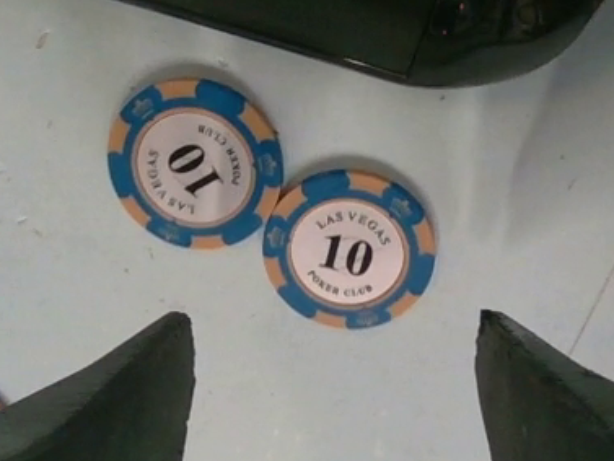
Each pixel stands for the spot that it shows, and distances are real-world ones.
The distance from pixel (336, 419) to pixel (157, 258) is 6.3 cm.
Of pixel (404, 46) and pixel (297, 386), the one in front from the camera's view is pixel (404, 46).
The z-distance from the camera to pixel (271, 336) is 17.7 cm.
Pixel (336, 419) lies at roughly 18.4 cm from the camera.
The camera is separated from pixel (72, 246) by 17.4 cm.
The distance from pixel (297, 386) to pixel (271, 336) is 1.6 cm.
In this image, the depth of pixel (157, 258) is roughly 17.2 cm.
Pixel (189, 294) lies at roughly 17.5 cm from the camera.
